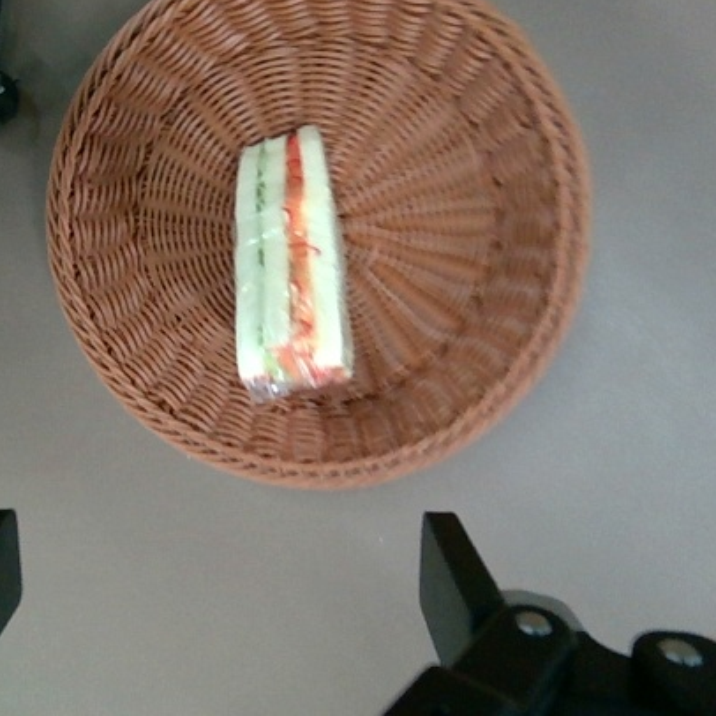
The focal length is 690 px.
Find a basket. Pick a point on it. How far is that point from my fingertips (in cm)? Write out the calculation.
Where the fingertips would meet: pixel (225, 521), depth: about 16.3 cm
Basket: pixel (484, 97), depth: about 37.1 cm
Forward = object depth - fingertip depth = 37.1 - 16.3 = 20.8 cm
Right of the fingertips: about 12.5 cm
Down from the fingertips: about -16.3 cm
Distance = sqrt(forward^2 + right^2 + down^2) = sqrt(20.8^2 + 12.5^2 + (-16.3)^2) = 29.2 cm
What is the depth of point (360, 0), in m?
0.36
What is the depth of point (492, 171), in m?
0.39
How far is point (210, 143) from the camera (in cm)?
40.6
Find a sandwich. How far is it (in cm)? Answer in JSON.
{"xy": [297, 260], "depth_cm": 33.5}
